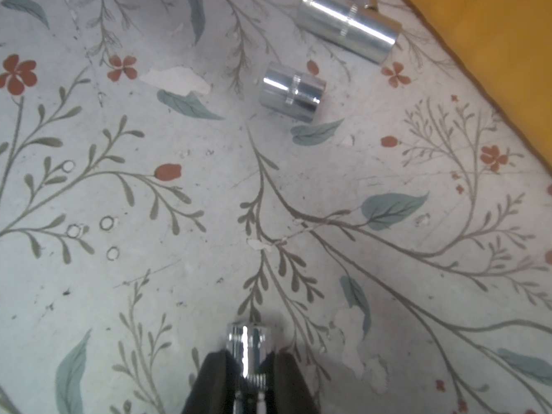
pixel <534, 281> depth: 13.0 centimeters
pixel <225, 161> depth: 12.2 centimeters
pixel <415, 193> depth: 13.3 centimeters
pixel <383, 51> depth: 14.0 centimeters
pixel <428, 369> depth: 11.3 centimeters
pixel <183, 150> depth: 12.0 centimeters
